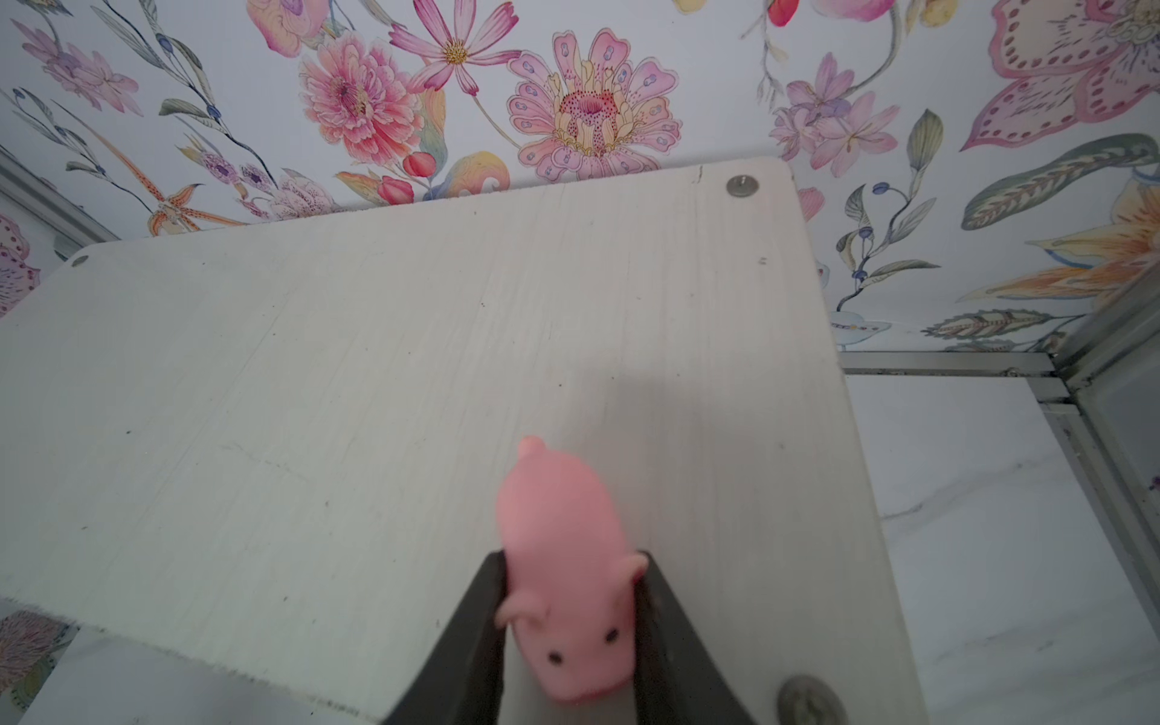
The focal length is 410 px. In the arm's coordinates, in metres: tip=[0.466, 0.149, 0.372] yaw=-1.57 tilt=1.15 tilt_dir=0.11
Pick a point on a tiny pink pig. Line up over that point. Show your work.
Tiny pink pig: at (563, 533)
Where the gripper would land: (569, 578)
Error right in the picture ≈ 0.002 m
Error up in the picture ≈ 0.006 m
Picture right, in the arm's axes = (cos(yaw), sin(yaw)) = (cos(-1.57), sin(-1.57)) = (0.001, -1.000)
Picture up, in the arm's axes = (-sin(yaw), cos(yaw)) = (1.000, 0.001)
Move = error right × picture right + error up × picture up = 0.002 × (0.001, -1.000) + 0.006 × (1.000, 0.001) = (0.006, -0.002) m
Target = tip + move = (0.466, 0.149) + (0.006, -0.002) = (0.472, 0.147) m
Length of the move = √(0.006² + (-0.002)²) = 0.006 m
Lined up before the move (within 0.02 m)? 0.006 < 0.02, so yes
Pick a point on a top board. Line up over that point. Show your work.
Top board: at (377, 408)
Where the gripper would land: (569, 578)
Error right in the picture ≈ -0.077 m
Error up in the picture ≈ 0.058 m
Picture right, in the arm's axes = (cos(yaw), sin(yaw)) = (cos(-1.57), sin(-1.57)) = (0.001, -1.000)
Picture up, in the arm's axes = (-sin(yaw), cos(yaw)) = (1.000, 0.001)
Move = error right × picture right + error up × picture up = -0.077 × (0.001, -1.000) + 0.058 × (1.000, 0.001) = (0.058, 0.077) m
Target = tip + move = (0.466, 0.149) + (0.058, 0.077) = (0.524, 0.226) m
Length of the move = √(0.058² + 0.077²) = 0.096 m
Lined up before the move (within 0.02 m)? 0.096 ≥ 0.02, so no
